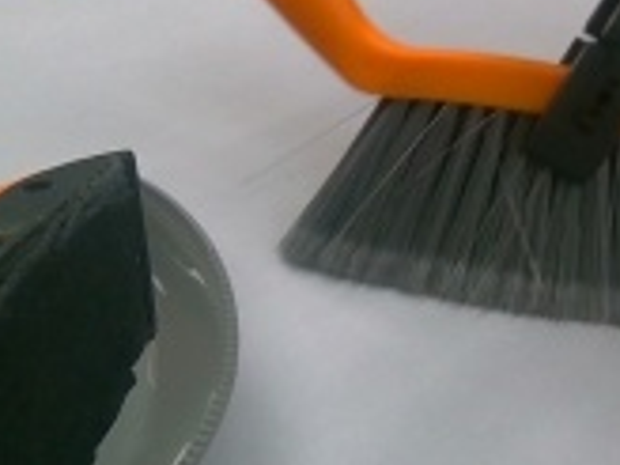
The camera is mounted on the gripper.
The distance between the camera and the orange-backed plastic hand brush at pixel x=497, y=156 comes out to 24.7 centimeters.
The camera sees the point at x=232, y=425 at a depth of 22.4 centimeters.
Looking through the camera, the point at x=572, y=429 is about 22.4 centimeters away.
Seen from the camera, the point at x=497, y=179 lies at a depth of 24.9 centimeters.
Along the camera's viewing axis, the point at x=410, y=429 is 22.4 centimeters out.
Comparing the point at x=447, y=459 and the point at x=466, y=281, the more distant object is the point at x=466, y=281.
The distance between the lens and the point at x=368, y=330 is 25.2 centimeters.
